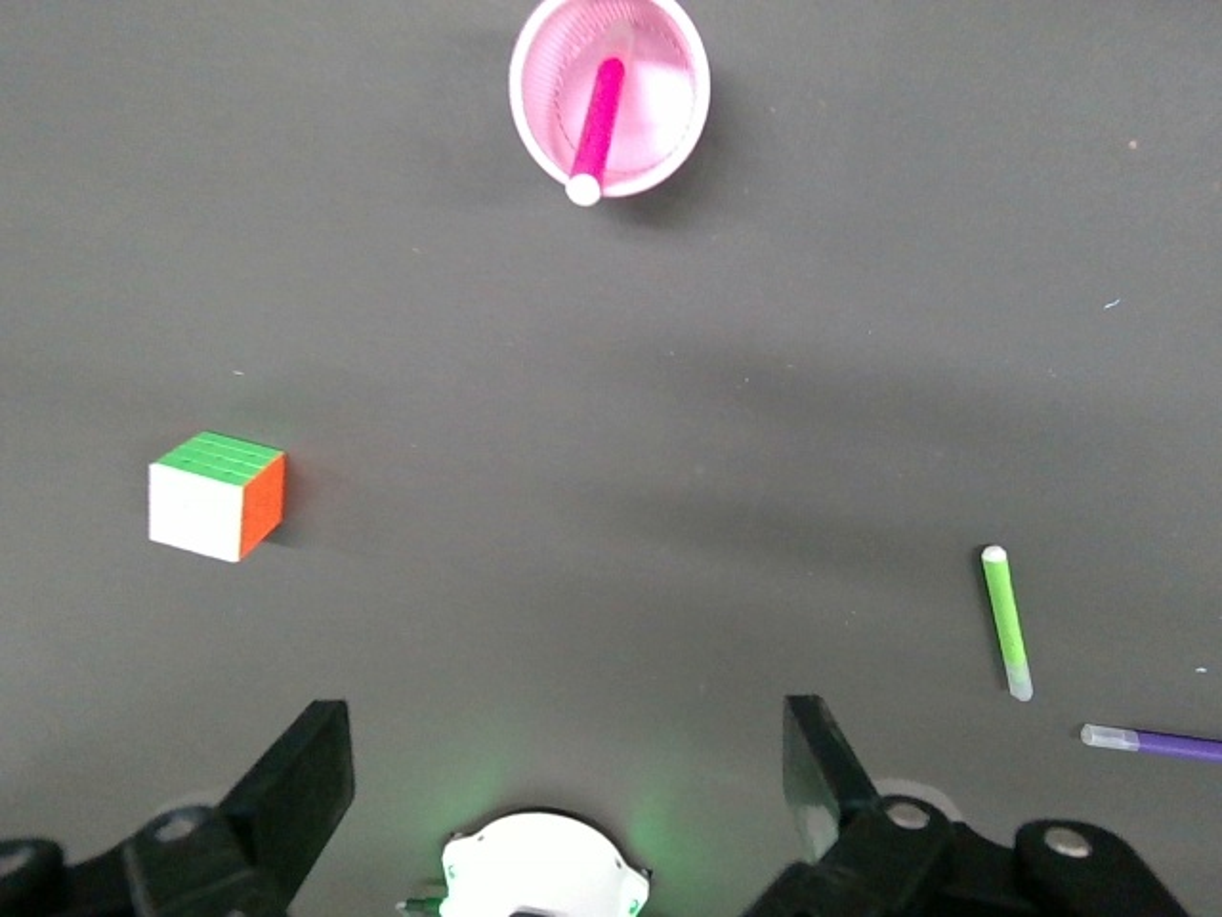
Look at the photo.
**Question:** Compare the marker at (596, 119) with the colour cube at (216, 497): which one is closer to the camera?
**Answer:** the marker

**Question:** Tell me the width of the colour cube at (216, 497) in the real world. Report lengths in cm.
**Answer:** roughly 8.9 cm

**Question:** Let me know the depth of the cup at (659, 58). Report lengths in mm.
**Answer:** roughly 398 mm

